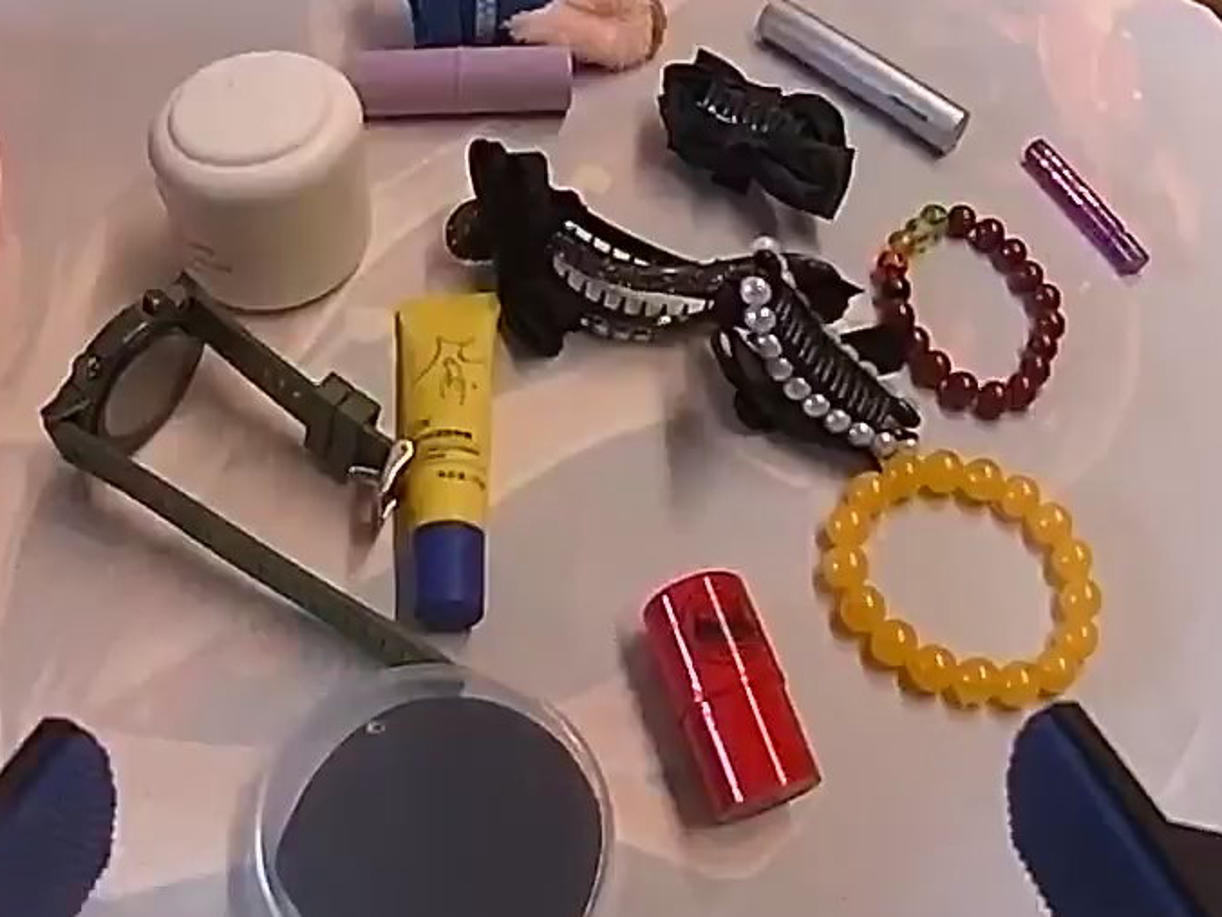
- Between the white jar and the dark disc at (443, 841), which has the smaller pixel column number, counting from the image's left edge: the dark disc or the white jar?
- the white jar
- If the yellow tube is dragged toward the white jar, which side of the yellow tube trails, right or left?
- right
